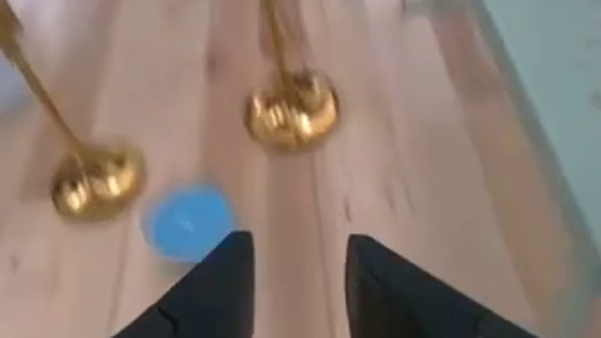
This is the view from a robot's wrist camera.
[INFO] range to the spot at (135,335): 6.7 cm
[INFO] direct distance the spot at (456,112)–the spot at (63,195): 26.9 cm
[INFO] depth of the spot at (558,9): 21.1 cm
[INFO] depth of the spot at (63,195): 38.8 cm
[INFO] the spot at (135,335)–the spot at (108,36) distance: 48.7 cm
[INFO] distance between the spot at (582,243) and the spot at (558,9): 9.2 cm
